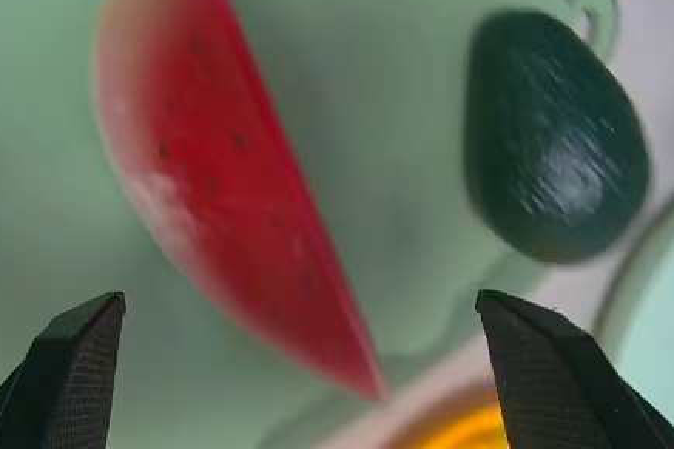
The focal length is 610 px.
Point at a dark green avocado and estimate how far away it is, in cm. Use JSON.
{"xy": [557, 156], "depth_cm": 21.0}
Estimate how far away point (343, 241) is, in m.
0.214
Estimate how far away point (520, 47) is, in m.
0.211
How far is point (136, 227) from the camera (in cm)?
18.0
